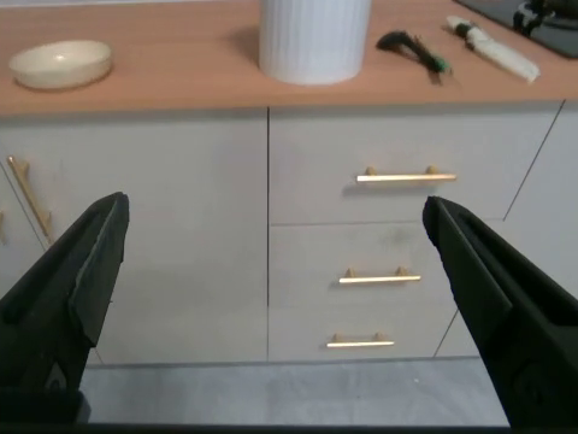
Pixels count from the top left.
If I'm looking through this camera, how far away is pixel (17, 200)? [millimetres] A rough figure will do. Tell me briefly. Looks like 576 mm.
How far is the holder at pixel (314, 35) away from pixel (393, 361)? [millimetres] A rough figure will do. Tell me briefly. Around 852 mm.
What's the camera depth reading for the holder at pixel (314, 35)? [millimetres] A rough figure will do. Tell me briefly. 462 mm, roughly.
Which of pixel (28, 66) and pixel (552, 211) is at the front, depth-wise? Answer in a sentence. That's pixel (28, 66).
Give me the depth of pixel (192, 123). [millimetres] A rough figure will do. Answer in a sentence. Pixel (192, 123) sits about 511 mm away.
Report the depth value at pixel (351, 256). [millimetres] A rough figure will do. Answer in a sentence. The camera is 703 mm from pixel (351, 256).
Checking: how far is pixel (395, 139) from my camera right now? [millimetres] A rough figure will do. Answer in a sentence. I'd estimate 558 mm.
